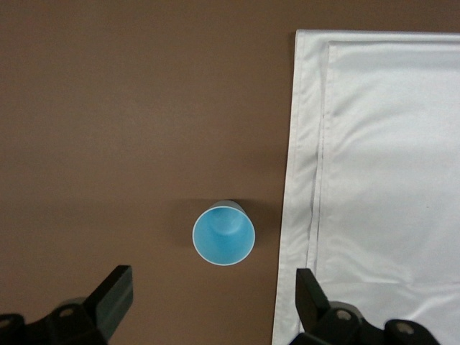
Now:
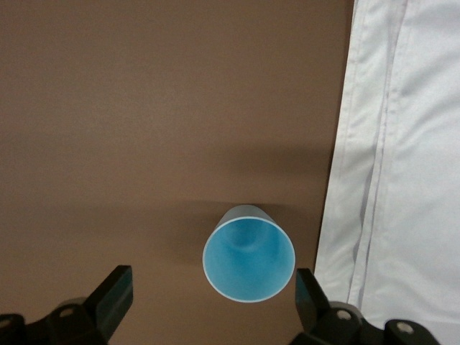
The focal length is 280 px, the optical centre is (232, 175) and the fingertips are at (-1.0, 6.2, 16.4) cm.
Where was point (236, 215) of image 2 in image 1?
[217, 205]
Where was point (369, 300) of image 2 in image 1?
[322, 268]
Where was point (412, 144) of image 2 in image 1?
[344, 151]
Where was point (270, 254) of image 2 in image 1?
[244, 238]
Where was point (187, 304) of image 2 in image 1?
[185, 278]
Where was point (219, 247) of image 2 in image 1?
[205, 231]
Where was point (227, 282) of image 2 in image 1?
[214, 257]
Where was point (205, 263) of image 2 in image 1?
[195, 244]
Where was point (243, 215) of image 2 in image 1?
[222, 205]
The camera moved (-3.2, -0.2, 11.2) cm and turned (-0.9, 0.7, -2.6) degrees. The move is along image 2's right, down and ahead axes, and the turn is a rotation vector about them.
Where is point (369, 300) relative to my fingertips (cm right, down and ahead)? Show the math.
Same point in image 1: (322, 268)
Lens distortion: small
Corrected for the turn = (322, 268) rotated by (0.9, -0.7, 2.6) degrees = (314, 267)
Shift in x = 314 − 369 = -55 px
Pixels from centre = 314 − 232 = 82 px
Depth = (focal length × move right − pixels from centre × move ahead) / shift = (280 × (-3.2) − 82 × 11.2) / (-55) = (-896 − 918.4) / (-55) = -1814.4 / (-55) = 33.0 cm
Right of the camera ≈ 16.4 cm
Down from the camera ≈ 14.9 cm
From the fingertips = (right, down, depth) − fingertips = (16.4, 14.9, 33.0) − (-1.0, 6.2, 16.4) = (17.4, 8.7, 16.6) cm
Between the fingers? no
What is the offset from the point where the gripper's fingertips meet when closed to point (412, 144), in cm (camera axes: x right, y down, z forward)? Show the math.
Same point in image 1: (344, 151)
Lens distortion: small
Corrected for the turn = (344, 151) rotated by (0.9, -0.7, 2.6) degrees = (341, 152)
Shift in x = 341 − 412 = -71 px
Pixels from centre = 341 − 232 = 109 px
Depth = (focal length × move right − pixels from centre × move ahead) / shift = (280 × (-3.2) − 109 × 11.2) / (-71) = (-896 − 1220.8) / (-71) = -2116.8 / (-71) = 29.8 cm
Right of the camera ≈ 19.5 cm
Down from the camera ≈ -3.3 cm
From the fingertips = (right, down, depth) − fingertips = (19.5, -3.3, 29.8) − (-1.0, 6.2, 16.4) = (20.5, -9.5, 13.4) cm
Between the fingers? no
